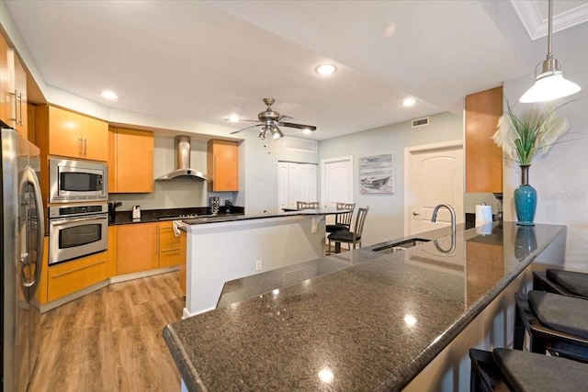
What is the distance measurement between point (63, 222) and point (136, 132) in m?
1.57

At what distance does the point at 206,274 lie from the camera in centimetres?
253

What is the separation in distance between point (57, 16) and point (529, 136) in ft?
11.0

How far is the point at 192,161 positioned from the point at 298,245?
265 centimetres

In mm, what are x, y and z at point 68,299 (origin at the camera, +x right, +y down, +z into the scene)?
(-2573, 1184, 2969)

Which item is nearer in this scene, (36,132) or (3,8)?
(3,8)

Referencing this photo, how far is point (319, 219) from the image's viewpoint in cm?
347

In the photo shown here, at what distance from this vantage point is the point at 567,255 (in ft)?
6.23

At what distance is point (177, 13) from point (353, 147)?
387 centimetres

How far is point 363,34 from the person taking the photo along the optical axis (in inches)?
57.4

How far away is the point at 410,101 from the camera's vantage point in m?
3.27

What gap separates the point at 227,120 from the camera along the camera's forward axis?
13.3ft

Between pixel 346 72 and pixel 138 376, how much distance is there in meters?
2.95

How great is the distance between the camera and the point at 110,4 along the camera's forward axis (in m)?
1.58

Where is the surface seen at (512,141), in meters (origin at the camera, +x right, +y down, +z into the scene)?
(1.69, -0.42, 2.02)

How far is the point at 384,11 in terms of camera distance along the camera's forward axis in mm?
1272

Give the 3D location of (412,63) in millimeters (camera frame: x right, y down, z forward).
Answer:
(820, -912, 1793)

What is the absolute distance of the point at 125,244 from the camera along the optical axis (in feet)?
11.8

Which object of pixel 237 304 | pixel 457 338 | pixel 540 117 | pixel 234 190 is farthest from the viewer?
pixel 234 190

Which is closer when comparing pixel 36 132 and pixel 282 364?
pixel 282 364

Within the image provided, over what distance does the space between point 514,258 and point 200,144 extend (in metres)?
4.65

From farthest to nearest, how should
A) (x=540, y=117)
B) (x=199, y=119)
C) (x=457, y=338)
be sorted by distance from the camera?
(x=199, y=119) → (x=540, y=117) → (x=457, y=338)

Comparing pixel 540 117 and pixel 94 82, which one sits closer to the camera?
pixel 540 117
